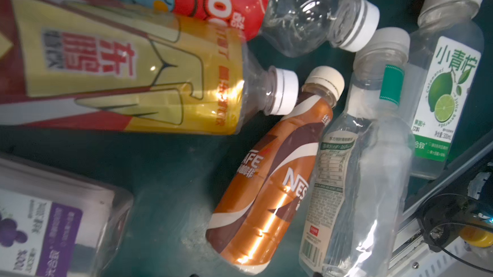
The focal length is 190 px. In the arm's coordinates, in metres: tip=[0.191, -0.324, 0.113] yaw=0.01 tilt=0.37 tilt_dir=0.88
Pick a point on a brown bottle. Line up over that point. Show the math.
Brown bottle: at (266, 173)
Spot straight below the gripper: (238, 222)
Gap right in the image ≈ 0.023 m
Gap up in the image ≈ 0.033 m
Image right, in the arm's axes = (cos(yaw), sin(yaw)) = (cos(0.01), sin(0.01)) = (1.000, 0.010)
Image up, in the arm's axes = (-sin(yaw), cos(yaw)) = (-0.010, 1.000)
Move = gap right × image right + gap up × image up = 0.023 × (1.000, 0.010) + 0.033 × (-0.010, 1.000) = (0.023, 0.033) m
Target = tip + move = (0.191, -0.324) + (0.023, 0.033) = (0.214, -0.291) m
Length of the move = √(0.023² + 0.033²) = 0.040 m
Already lined up (within 0.02 m)? 0.040 ≥ 0.02, so no
